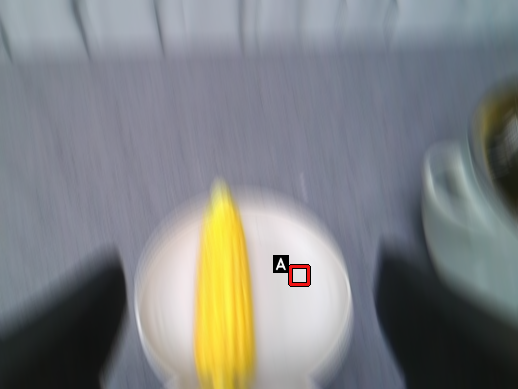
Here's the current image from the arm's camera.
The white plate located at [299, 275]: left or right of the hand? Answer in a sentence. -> From the hand's current position, the white plate located at [299, 275] is to the right.
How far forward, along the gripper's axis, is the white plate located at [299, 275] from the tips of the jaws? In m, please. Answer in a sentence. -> Along the tool axis, the white plate located at [299, 275] sits beyond the tool tip by 0.234 m.
